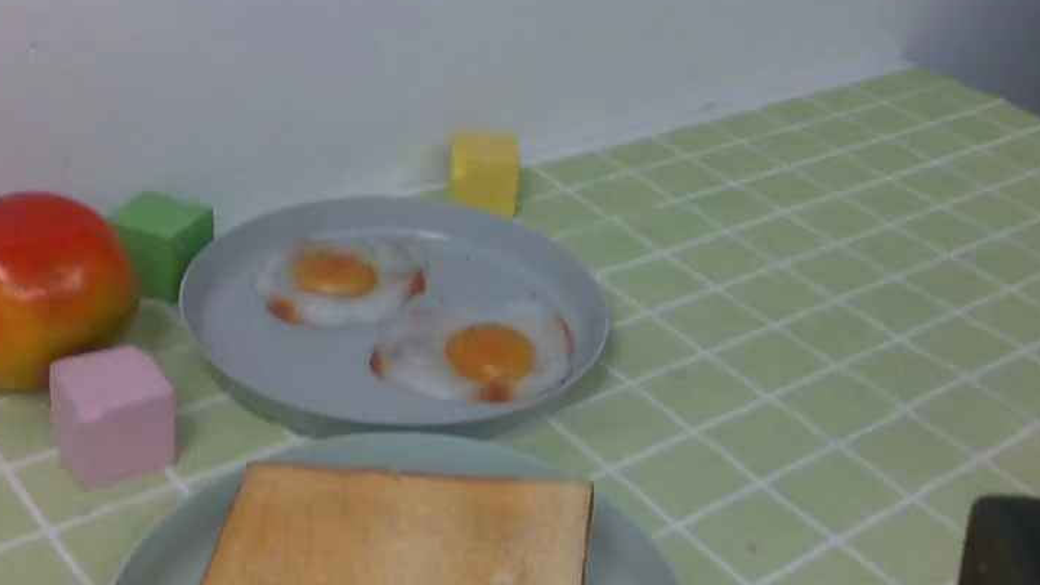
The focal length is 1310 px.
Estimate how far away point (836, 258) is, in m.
0.708
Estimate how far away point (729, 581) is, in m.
0.476
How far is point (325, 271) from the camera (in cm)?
61.4
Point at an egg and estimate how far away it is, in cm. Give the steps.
Position in the image: (468, 355)
Edge pixels: (369, 362), (573, 346)
Apparent span = sqrt((573 - 369)^2 + (362 - 346)^2) = 205 px
Physical span: about 9.0 cm
Distance = focal length * physical span / apparent span = 1310 * 9.0 / 205 = 57.5 cm
